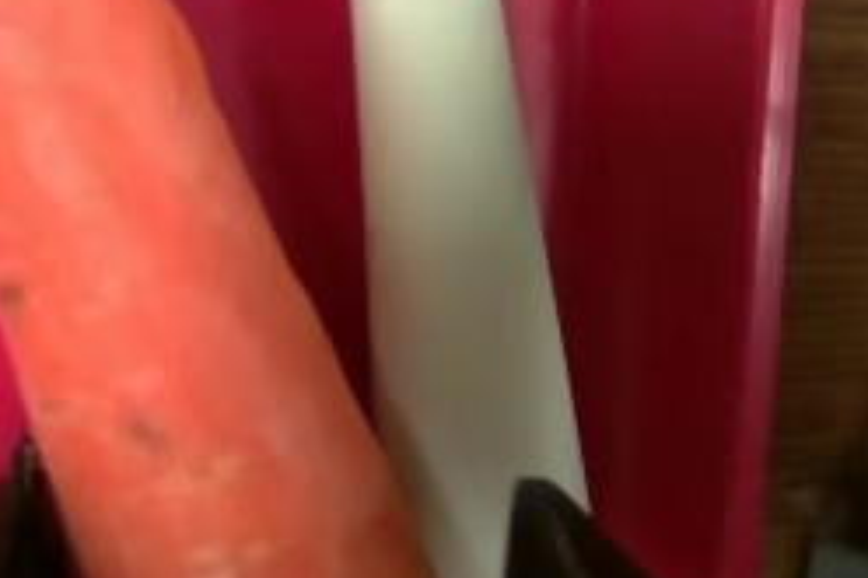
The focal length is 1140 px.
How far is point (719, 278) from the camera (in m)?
0.106
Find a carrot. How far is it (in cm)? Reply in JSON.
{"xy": [257, 576], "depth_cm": 7.5}
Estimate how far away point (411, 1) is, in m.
0.097
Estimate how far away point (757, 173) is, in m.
0.104
